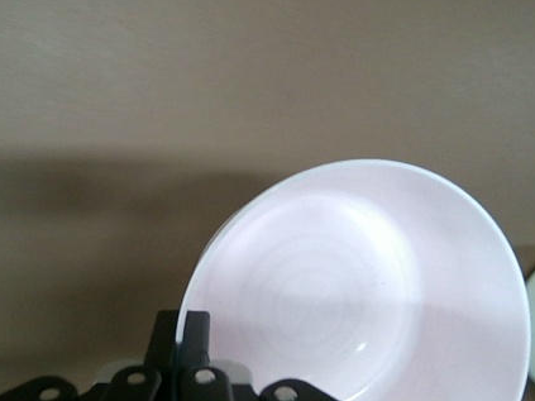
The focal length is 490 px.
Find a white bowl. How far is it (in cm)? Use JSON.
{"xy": [361, 301], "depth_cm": 19.2}
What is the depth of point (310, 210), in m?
0.184
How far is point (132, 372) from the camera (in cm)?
11.9
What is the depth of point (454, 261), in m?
0.169
